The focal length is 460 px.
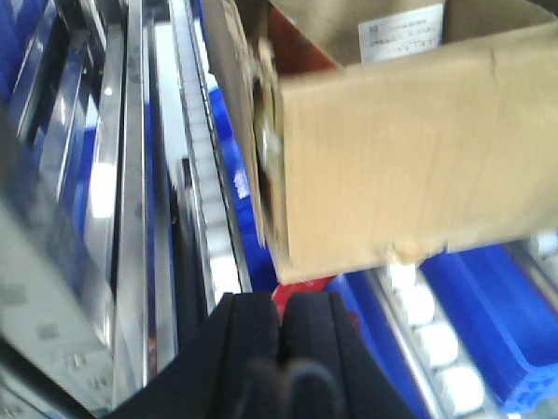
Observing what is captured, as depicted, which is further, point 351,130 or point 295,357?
point 351,130

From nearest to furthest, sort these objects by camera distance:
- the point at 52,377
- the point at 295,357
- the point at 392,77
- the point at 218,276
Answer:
1. the point at 295,357
2. the point at 392,77
3. the point at 52,377
4. the point at 218,276

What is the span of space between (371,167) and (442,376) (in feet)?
0.568

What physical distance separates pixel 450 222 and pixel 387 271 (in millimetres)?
91

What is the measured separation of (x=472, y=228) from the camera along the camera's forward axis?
1.157 ft

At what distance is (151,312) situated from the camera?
380 mm

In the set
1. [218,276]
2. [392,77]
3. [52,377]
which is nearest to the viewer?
[392,77]

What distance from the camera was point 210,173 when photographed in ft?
1.743

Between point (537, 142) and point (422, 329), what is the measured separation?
165 mm

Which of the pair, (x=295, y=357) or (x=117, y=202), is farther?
(x=117, y=202)

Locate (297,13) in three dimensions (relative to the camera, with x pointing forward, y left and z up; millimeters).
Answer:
(472, -19, 203)

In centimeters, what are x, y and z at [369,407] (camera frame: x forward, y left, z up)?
(7.3, -1.4, -3.1)

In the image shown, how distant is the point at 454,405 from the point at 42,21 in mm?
753

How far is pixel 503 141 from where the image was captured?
0.962ft

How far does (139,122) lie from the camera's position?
554 millimetres

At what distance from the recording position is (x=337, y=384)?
0.257ft

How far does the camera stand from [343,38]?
1.603 feet

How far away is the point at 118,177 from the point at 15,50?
12.29 inches

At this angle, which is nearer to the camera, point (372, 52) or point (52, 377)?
point (52, 377)

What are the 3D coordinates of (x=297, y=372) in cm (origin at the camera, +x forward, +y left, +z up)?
(8.1, -0.3, -2.8)

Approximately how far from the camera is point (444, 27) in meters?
0.488

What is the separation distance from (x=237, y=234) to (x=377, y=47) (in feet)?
0.828

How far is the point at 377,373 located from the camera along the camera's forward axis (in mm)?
82
